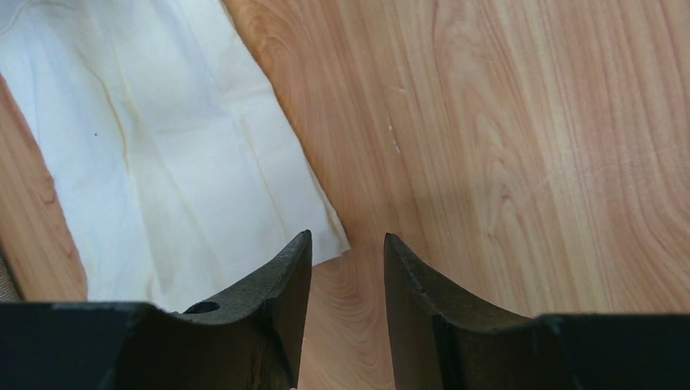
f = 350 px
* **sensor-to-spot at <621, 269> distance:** 136 millimeters
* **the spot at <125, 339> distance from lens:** 32 millimeters
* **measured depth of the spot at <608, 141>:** 127 millimeters
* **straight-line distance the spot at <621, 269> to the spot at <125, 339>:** 164 millimeters
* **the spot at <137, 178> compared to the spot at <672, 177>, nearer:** the spot at <672, 177>
